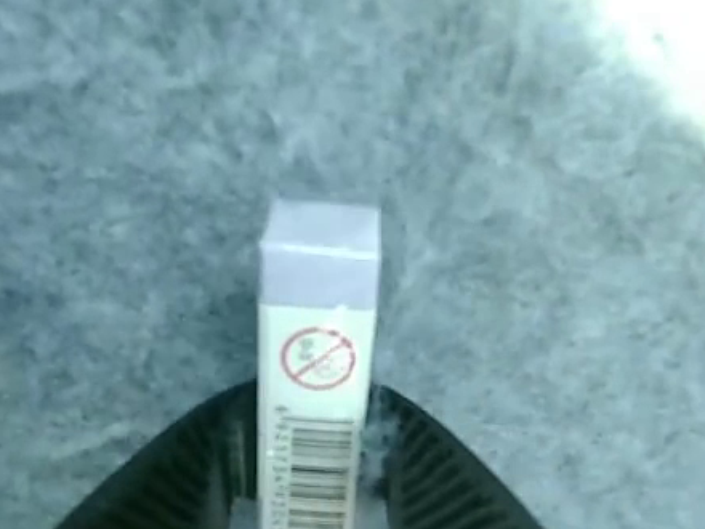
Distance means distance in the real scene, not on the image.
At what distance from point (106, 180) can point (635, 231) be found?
83mm

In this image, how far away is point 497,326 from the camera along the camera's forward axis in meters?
0.123

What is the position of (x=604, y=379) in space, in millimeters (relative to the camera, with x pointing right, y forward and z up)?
(44, 127, -20)

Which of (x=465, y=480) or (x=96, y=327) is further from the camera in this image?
(x=96, y=327)

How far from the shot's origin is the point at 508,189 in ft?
0.368

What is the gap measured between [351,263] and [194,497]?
0.038 meters

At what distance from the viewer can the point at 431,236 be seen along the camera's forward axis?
116 millimetres

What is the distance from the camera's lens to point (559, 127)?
108 mm

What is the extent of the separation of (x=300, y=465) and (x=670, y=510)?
0.249 ft

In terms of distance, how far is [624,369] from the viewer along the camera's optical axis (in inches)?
4.96

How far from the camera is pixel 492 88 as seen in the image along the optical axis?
0.345ft

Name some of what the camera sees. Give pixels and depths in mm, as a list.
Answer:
- eraser (319, 310): 98 mm

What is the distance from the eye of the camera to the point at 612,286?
0.390 feet

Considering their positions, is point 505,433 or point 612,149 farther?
point 505,433

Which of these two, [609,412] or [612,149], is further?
[609,412]

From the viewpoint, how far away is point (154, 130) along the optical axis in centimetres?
10.9

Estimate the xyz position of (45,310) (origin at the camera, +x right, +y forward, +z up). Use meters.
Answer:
(-0.052, 0.124, -0.008)

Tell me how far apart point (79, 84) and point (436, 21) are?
5.3cm
